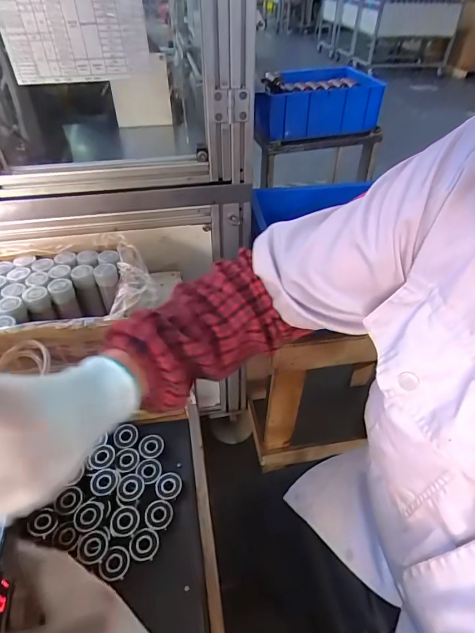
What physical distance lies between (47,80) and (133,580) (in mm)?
656

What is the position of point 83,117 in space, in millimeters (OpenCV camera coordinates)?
(-371, -478, 926)

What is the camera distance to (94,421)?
239 mm

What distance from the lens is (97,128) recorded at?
3.083 feet

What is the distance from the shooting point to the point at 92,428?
0.238 meters

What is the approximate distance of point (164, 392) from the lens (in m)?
0.299

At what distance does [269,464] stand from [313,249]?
929mm

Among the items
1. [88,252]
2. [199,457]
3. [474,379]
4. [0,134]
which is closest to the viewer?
[474,379]

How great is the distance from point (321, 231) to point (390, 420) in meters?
0.164

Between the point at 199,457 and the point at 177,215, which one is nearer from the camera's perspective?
the point at 199,457

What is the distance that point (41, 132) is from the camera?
911 millimetres

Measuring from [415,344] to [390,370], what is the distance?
0.087 feet

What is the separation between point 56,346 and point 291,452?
783 mm

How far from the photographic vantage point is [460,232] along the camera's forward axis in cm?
23.7

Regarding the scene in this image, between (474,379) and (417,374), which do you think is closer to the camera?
(474,379)

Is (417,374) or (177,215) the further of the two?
(177,215)

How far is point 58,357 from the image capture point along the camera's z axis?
22.06 inches

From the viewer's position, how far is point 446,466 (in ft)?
0.851

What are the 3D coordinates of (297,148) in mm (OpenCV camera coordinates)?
(230, -646, 1479)

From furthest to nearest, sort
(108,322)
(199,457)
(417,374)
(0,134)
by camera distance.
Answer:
1. (0,134)
2. (108,322)
3. (199,457)
4. (417,374)

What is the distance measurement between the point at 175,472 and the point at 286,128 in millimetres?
1337

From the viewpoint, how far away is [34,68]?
0.547m

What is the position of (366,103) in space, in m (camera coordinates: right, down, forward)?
(0.478, -0.786, 1.424)
